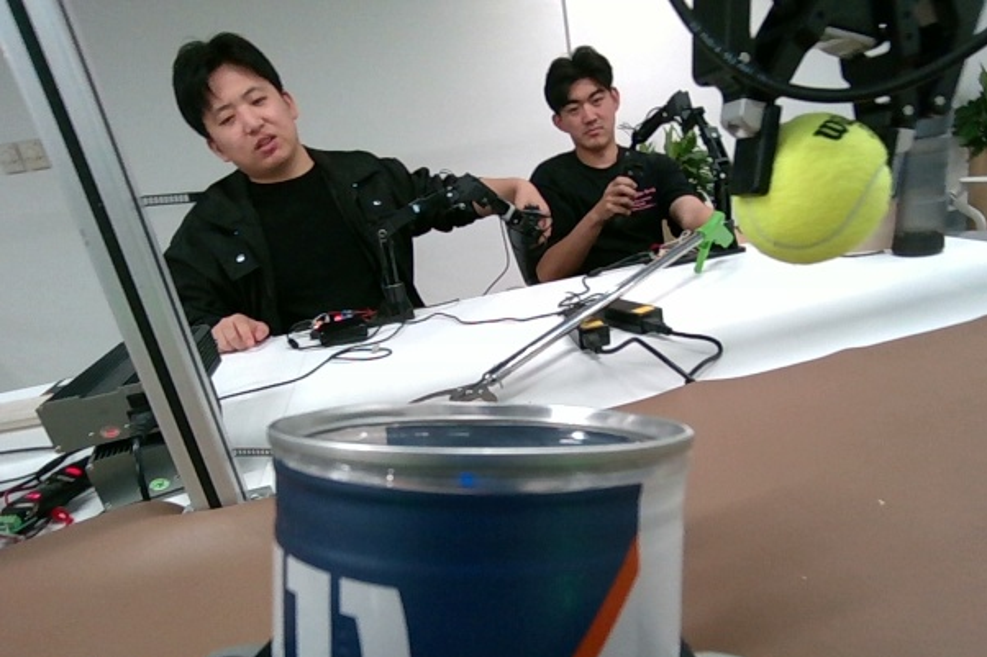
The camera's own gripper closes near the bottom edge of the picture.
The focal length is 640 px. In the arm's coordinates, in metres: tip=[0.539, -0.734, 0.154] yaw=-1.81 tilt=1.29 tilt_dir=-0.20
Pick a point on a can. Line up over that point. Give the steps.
Can: at (477, 592)
Going straight down, the gripper lands: below the picture
Error right in the picture ≈ 0.013 m
Error up in the picture ≈ -0.062 m (measured parallel to the ground, though from here the point appears above the landing spot)
Picture right, in the arm's axes = (cos(yaw), sin(yaw)) = (cos(-1.81), sin(-1.81)) = (-0.237, -0.972)
Picture up, in the arm's axes = (-sin(yaw), cos(yaw)) = (0.972, -0.237)
Move = error right × picture right + error up × picture up = 0.013 × (-0.237, -0.972) + (-0.062) × (0.972, -0.237) = (-0.063, 0.002) m
Target = tip + move = (0.539, -0.734) + (-0.063, 0.002) = (0.476, -0.732) m
Distance to move = √((-0.063)² + 0.002²) = 0.063 m
Lined up before moving (within 0.02 m)? 0.063 ≥ 0.02, so no
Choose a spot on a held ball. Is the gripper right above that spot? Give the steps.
Held ball: at (812, 184)
Going straight down, the gripper lands: below the picture
Error right in the picture ≈ 0.179 m
Error up in the picture ≈ 0.235 m
Picture right, in the arm's axes = (cos(yaw), sin(yaw)) = (cos(-1.81), sin(-1.81)) = (-0.237, -0.972)
Picture up, in the arm's axes = (-sin(yaw), cos(yaw)) = (0.972, -0.237)
Move = error right × picture right + error up × picture up = 0.179 × (-0.237, -0.972) + 0.235 × (0.972, -0.237) = (0.186, -0.230) m
Target = tip + move = (0.539, -0.734) + (0.186, -0.230) = (0.725, -0.964) m
Distance to move = √(0.186² + (-0.230)²) = 0.296 m
Lined up (within 0.02 m)? 0.296 ≥ 0.02, so no
